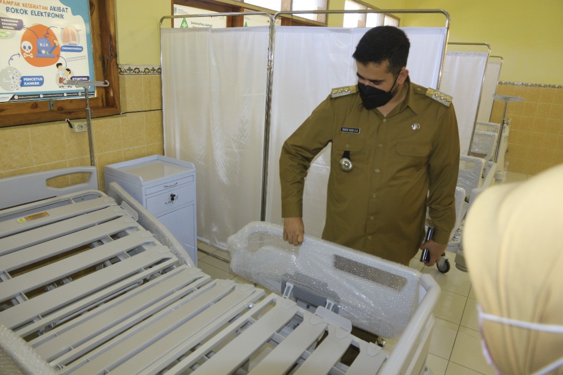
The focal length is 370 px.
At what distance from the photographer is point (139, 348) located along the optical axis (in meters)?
1.41

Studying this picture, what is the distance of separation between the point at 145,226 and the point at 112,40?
1.53 m

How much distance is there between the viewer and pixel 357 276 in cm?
147

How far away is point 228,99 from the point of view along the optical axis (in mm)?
3021

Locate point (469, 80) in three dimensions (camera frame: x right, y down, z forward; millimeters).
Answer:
(2076, -1185, 4078)

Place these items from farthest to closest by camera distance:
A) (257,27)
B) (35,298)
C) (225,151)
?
(225,151)
(257,27)
(35,298)

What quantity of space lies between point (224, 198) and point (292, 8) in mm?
3427

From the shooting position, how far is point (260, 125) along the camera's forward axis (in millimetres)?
2896

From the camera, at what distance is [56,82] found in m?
2.67

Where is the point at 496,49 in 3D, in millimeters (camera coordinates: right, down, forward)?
(4101, -2636, 7051)

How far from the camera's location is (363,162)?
1.71 meters

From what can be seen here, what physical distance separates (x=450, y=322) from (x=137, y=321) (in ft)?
7.20

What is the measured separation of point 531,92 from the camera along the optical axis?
6.90 meters

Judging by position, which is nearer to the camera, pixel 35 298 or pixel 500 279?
pixel 500 279

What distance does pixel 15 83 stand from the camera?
2449 mm

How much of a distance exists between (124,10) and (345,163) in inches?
91.1

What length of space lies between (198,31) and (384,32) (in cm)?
203

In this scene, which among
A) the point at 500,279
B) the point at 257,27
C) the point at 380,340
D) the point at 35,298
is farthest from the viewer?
the point at 257,27

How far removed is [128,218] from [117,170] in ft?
2.19

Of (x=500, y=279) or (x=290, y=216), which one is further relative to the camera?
(x=290, y=216)

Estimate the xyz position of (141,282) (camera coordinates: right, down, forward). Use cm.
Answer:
(-75, 51, 199)

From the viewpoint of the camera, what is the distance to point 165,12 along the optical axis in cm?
323
